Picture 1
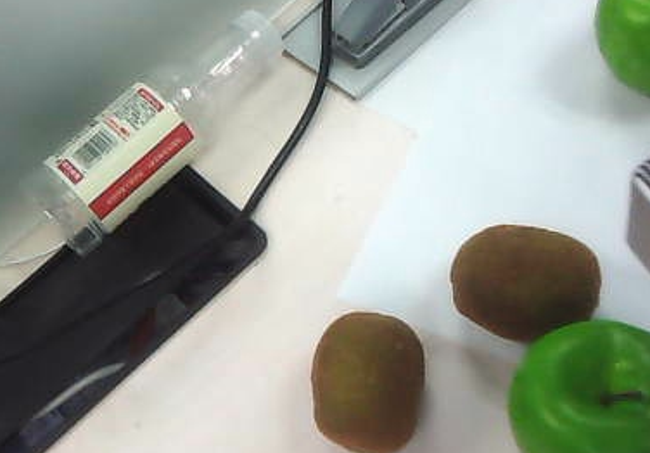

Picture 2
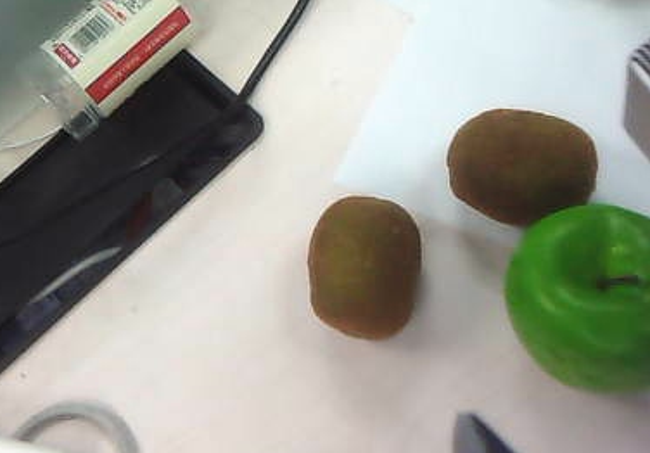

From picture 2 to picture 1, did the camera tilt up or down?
Up

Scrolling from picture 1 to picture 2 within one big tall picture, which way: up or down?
Down

